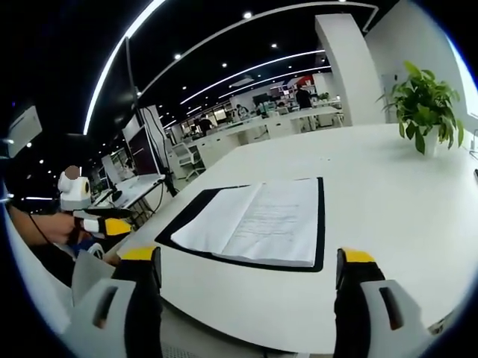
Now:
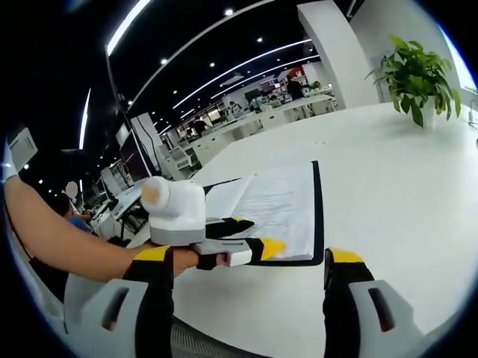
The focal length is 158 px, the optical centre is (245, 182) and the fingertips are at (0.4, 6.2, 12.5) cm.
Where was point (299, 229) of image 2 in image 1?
[303, 239]
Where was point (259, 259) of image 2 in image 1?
[265, 263]
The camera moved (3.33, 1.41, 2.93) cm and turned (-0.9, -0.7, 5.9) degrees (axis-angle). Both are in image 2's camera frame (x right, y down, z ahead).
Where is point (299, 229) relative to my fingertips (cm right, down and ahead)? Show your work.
Match in image 1: (303, 239)
Lens distortion: too large to triangulate
Depth by eye: about 23.4 cm
Right of the camera: about 8.6 cm
Down from the camera: about 7.5 cm
Offset = (right, down, depth) - fingertips = (8.6, 7.5, 23.4) - (0.4, 6.2, 12.5) = (8.2, 1.3, 10.9) cm
Would closing now pinch that exact spot? no
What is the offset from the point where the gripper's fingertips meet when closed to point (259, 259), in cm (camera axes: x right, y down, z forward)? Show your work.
Match in image 1: (265, 263)
Lens distortion: too large to triangulate
Depth by eye: about 19.5 cm
Right of the camera: about 1.9 cm
Down from the camera: about 10.4 cm
Offset = (right, down, depth) - fingertips = (1.9, 10.4, 19.5) - (0.4, 6.2, 12.5) = (1.5, 4.2, 7.0) cm
Would closing now pinch that exact spot? no
